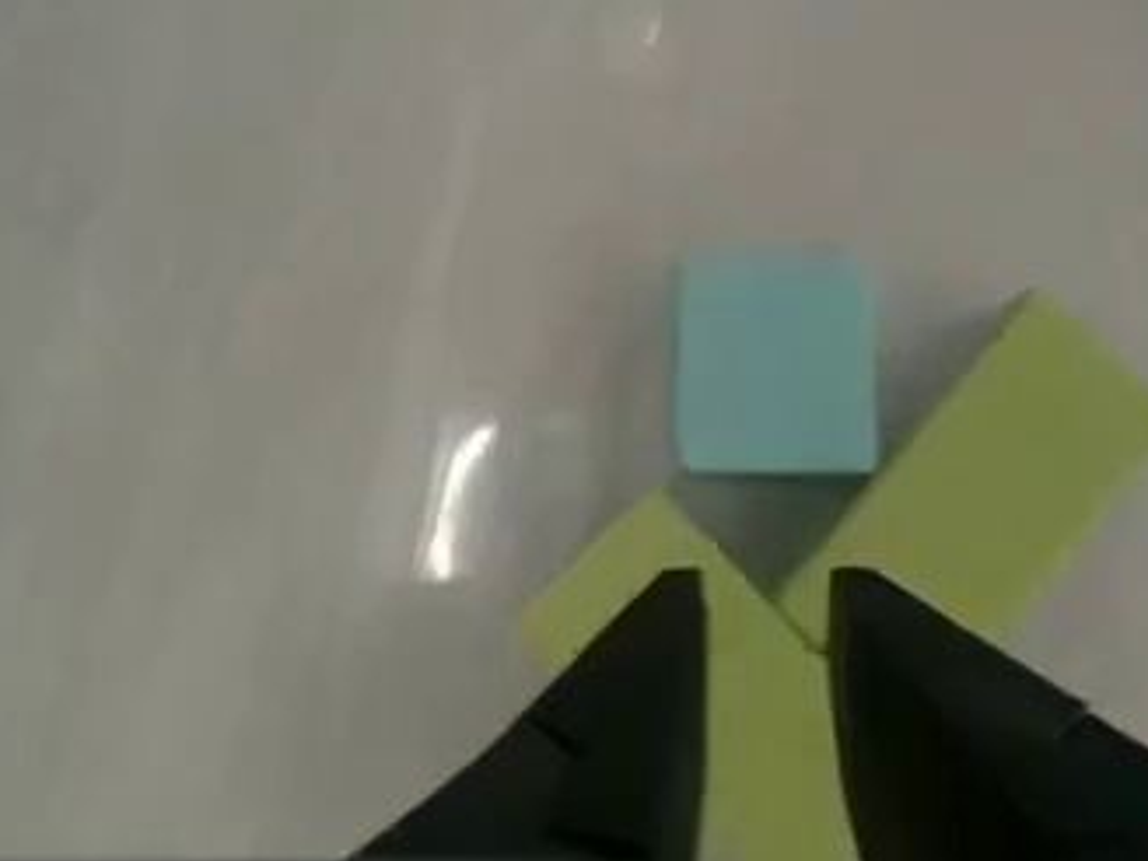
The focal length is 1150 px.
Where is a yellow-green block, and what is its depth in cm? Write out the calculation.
Position in the image: (974, 516)
Opposite edges: (906, 450), (1054, 573)
Span in pixels = √((1054 − 906)² + (573 − 450)²) = 192 px
Real span ≈ 2.7 cm
Depth = focal length × real span / span in pixels = 1150 × 2.7 / 192 = 16.2 cm
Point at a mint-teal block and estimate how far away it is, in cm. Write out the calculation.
Position in the image: (778, 302)
Opposite edges: (677, 362), (873, 362)
Span in pixels = 873 − 677 = 196 px
Real span ≈ 2.9 cm
Depth = focal length × real span / span in pixels = 1150 × 2.9 / 196 = 17.0 cm
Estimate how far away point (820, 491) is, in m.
0.174
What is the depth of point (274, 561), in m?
0.174
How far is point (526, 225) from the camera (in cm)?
17.8
